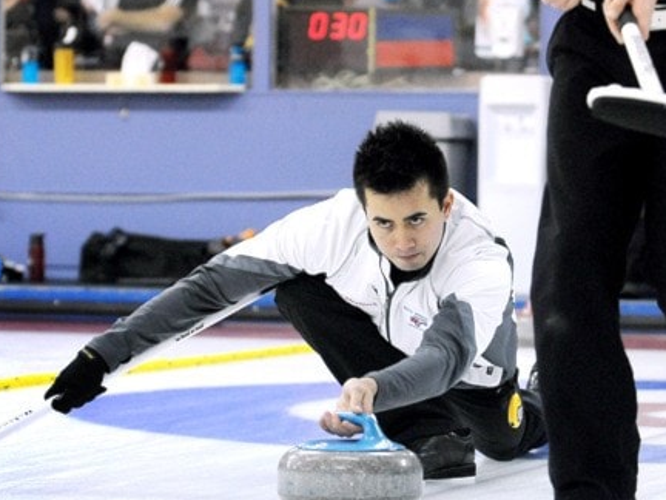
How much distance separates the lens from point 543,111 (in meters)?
17.4

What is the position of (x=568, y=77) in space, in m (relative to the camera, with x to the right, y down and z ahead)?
(0.40, -0.30, 6.37)

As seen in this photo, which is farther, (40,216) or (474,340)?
(40,216)

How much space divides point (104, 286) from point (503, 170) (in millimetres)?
2255

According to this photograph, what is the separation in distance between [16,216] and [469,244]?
502 inches

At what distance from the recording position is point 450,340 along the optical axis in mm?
7229

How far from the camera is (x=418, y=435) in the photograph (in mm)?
8200

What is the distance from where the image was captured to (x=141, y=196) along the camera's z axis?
19974 millimetres

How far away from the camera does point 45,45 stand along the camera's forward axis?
20528 millimetres

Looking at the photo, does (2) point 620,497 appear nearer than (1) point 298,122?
Yes

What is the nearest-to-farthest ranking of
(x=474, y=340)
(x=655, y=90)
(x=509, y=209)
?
1. (x=655, y=90)
2. (x=474, y=340)
3. (x=509, y=209)

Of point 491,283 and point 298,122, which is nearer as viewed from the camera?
point 491,283

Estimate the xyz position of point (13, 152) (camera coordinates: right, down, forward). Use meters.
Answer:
(-1.77, -0.54, 20.52)

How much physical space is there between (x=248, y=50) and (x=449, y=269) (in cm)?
1194

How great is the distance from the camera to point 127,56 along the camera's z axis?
20.1 metres

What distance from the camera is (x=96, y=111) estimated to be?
20.3 metres

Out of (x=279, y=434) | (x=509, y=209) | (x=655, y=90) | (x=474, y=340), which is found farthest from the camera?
(x=509, y=209)

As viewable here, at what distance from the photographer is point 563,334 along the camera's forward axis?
248 inches

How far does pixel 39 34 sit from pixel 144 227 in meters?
1.39

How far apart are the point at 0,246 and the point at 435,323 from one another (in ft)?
43.6

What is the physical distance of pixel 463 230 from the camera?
7.95m

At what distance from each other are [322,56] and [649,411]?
8.68m

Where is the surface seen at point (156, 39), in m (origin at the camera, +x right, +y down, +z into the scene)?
(-0.95, -1.13, 19.99)
